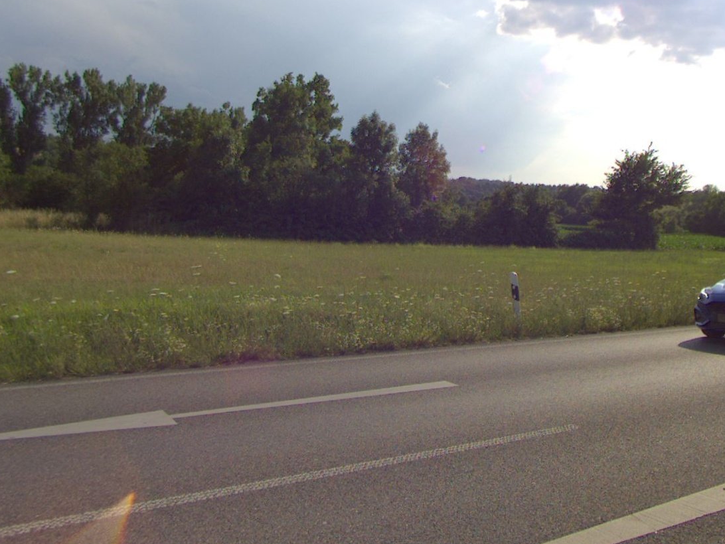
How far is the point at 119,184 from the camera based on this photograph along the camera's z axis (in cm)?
4140

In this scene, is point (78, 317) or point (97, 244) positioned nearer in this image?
point (78, 317)

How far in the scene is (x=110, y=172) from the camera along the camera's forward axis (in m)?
42.3

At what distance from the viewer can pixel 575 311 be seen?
11.6 m

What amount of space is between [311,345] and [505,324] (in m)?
3.58

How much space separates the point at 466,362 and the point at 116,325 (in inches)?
180

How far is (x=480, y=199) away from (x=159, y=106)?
38020mm

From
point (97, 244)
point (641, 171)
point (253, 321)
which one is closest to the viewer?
point (253, 321)

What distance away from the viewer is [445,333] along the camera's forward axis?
10.1 m

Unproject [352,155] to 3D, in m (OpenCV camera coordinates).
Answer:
(-0.80, -8.87, 51.35)

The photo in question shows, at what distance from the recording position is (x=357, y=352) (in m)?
8.68

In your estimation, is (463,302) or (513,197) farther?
(513,197)

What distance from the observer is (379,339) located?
9382mm

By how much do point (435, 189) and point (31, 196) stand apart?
45269mm

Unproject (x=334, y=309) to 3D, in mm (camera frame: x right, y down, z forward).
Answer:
(-408, 539, 9865)

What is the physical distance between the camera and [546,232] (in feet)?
180

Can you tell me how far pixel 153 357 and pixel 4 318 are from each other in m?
2.09

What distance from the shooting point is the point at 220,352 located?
27.1 feet

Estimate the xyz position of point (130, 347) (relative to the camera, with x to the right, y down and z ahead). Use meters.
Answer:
(-2.89, 0.90, 8.29)

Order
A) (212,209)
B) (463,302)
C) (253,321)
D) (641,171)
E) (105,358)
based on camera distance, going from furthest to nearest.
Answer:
(641,171) > (212,209) > (463,302) > (253,321) > (105,358)

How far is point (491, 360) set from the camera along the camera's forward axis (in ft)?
26.5

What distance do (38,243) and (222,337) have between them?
396 inches
